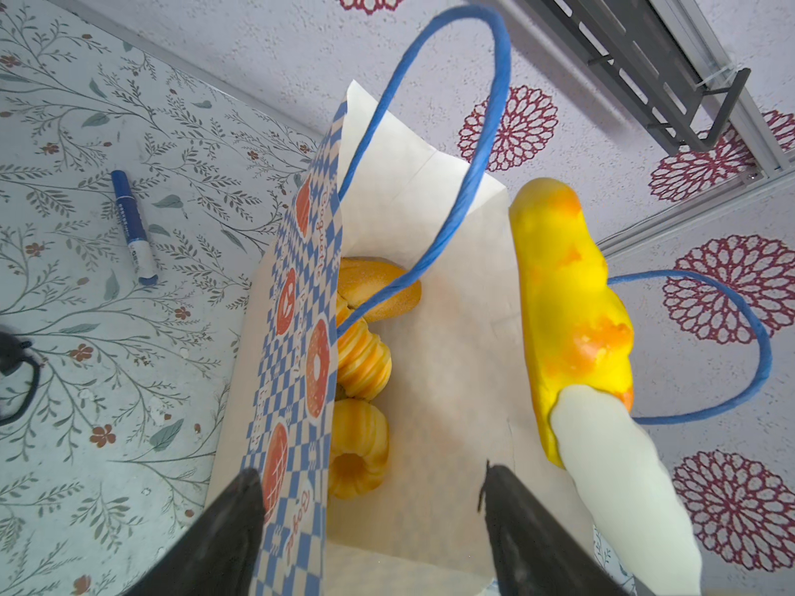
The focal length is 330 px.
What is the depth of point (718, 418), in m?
0.626
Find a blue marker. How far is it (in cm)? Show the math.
Location: (129, 218)
Endpoints: (115, 170), (151, 285)
Size in pixels = sqrt((151 - 115)^2 + (285 - 170)^2) = 121 px
Actual size ≈ 13.3 cm
Distance = focal length * actual size / size in pixels = 330 * 13.3 / 121 = 36.3 cm
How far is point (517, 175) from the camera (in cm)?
69.2
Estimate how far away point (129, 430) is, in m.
0.315
